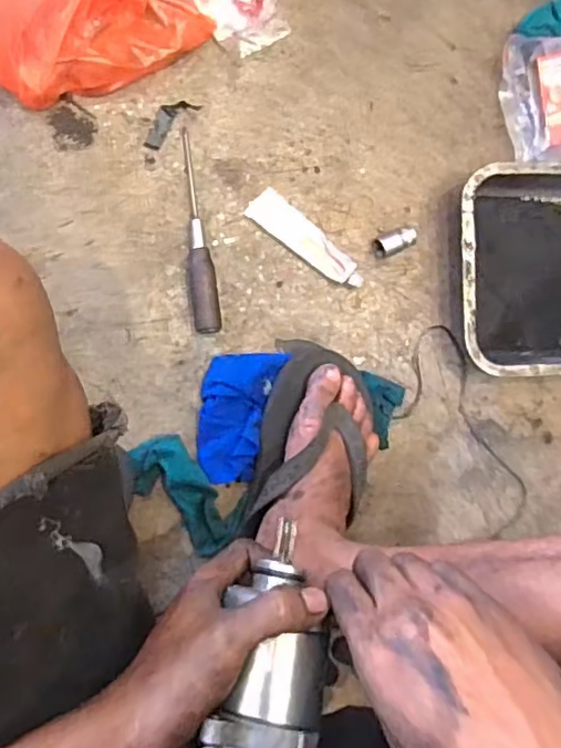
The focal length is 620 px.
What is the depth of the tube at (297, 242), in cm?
64.6
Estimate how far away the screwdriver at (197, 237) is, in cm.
62.9
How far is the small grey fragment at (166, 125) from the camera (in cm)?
64.6
